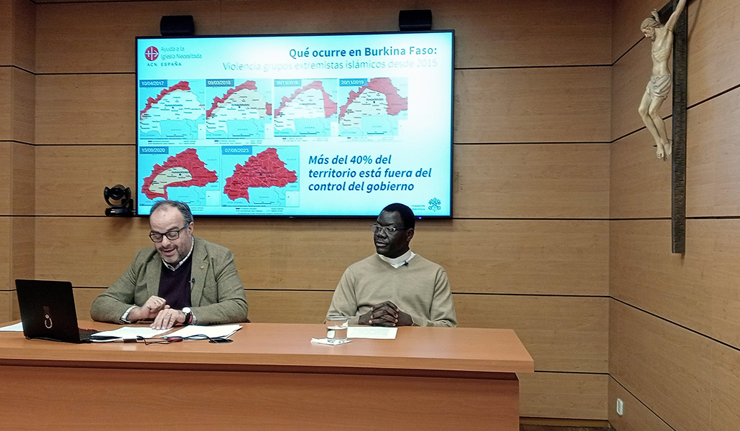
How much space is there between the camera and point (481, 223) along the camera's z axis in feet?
13.9

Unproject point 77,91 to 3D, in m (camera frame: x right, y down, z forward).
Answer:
(-2.10, -0.89, 4.45)

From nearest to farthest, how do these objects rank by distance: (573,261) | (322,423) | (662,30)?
1. (322,423)
2. (662,30)
3. (573,261)

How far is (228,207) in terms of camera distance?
4.32 m

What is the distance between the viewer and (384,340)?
8.43ft

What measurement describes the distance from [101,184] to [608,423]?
3.89 m

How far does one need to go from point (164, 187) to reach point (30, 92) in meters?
1.21

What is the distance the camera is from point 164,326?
281cm

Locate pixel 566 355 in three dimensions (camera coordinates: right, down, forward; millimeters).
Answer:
(1329, 950, 4188)

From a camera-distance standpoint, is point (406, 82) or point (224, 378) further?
point (406, 82)

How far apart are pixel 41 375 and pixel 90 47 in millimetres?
2787

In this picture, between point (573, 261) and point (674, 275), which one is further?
point (573, 261)

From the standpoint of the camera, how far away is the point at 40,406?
247 cm

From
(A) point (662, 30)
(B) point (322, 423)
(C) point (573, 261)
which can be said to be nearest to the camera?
(B) point (322, 423)

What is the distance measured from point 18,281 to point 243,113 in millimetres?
2083

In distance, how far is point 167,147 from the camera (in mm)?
4348

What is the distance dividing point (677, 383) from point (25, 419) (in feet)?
9.65

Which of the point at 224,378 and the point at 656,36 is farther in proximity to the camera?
the point at 656,36

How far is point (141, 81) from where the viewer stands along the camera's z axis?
4.36 metres

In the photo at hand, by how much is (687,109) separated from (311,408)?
220 centimetres

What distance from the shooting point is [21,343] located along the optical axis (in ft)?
8.23

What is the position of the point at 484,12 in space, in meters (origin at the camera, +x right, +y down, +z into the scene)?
(0.78, -1.38, 4.22)

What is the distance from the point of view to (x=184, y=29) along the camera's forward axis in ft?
14.2
